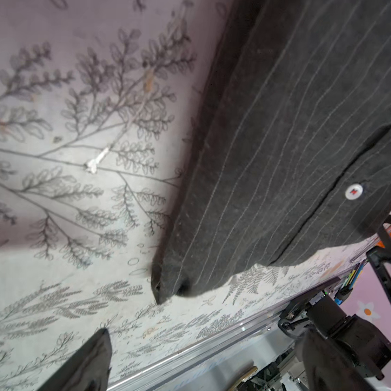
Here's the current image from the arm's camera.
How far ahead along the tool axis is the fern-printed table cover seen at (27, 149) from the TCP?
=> 0.5 inches
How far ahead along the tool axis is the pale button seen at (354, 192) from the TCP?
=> 3.3 inches
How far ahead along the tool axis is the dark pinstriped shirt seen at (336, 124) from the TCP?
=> 1.9 inches
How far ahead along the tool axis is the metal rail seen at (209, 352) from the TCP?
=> 5.9 inches
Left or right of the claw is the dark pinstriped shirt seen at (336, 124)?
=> Right
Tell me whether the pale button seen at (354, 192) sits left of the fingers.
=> No
